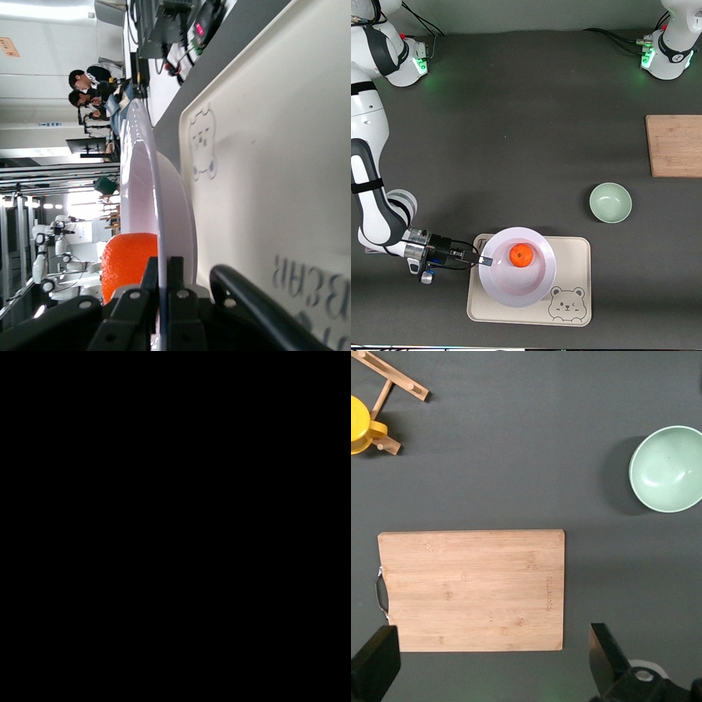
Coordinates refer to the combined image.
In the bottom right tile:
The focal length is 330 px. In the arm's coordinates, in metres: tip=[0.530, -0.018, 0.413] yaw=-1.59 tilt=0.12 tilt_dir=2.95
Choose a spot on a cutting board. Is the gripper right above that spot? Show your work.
Cutting board: pixel (472, 589)
Going straight down, the gripper lands at: (515, 507)
Error right in the image ≈ -0.079 m
Error up in the image ≈ -0.148 m
Image right, in the arm's axes = (cos(yaw), sin(yaw)) = (cos(-1.59), sin(-1.59)) = (-0.019, -1.000)
Image up, in the arm's axes = (-sin(yaw), cos(yaw)) = (1.000, -0.019)
Move = error right × image right + error up × image up = -0.079 × (-0.019, -1.000) + (-0.148) × (1.000, -0.019) = (-0.146, 0.082) m
New position = tip + move = (0.530, -0.018) + (-0.146, 0.082) = (0.384, 0.064) m
Distance to move = √((-0.146)² + 0.082²) = 0.167 m
Lined up (within 0.02 m)? 0.167 ≥ 0.02, so no
